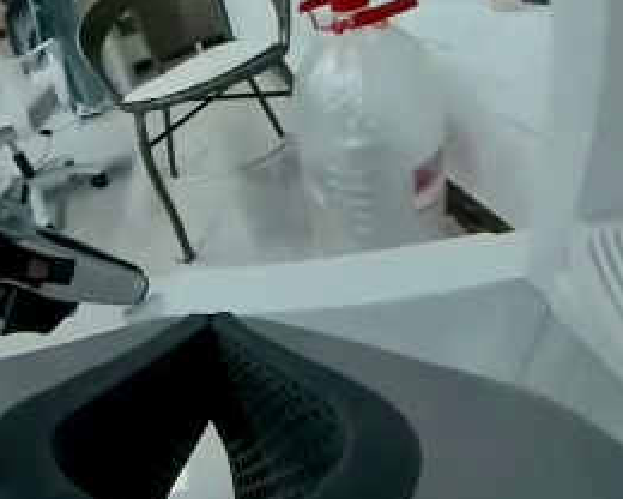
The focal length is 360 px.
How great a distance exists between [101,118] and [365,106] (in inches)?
77.73

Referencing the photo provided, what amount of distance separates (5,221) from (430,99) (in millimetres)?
568

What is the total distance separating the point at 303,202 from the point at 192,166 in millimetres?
488

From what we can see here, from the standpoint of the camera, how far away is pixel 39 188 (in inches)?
46.66

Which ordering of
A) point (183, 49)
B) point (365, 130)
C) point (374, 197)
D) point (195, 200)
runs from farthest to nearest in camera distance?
point (195, 200)
point (183, 49)
point (374, 197)
point (365, 130)

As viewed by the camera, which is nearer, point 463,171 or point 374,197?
point 374,197

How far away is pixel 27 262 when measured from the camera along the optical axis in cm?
19.6

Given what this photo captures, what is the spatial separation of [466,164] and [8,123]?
1.18m

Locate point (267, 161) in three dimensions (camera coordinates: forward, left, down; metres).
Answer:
(1.150, 0.139, -0.278)

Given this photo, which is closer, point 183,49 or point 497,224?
point 497,224

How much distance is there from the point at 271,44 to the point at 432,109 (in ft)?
1.37

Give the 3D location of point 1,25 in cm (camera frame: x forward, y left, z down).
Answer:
(192.3, 259.2, -174.1)

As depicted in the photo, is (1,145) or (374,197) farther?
(1,145)

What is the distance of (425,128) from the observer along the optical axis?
1.819ft

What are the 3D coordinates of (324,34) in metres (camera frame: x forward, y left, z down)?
(0.507, -0.033, -0.329)

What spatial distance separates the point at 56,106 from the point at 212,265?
0.81m

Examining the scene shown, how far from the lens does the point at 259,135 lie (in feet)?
4.19

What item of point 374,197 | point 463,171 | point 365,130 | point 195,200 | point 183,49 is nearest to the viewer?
point 365,130

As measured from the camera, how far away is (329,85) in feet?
1.71

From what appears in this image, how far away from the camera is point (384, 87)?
502 mm

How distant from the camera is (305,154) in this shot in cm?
64.1

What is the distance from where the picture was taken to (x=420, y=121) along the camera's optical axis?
544mm

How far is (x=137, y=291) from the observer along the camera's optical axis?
0.25m
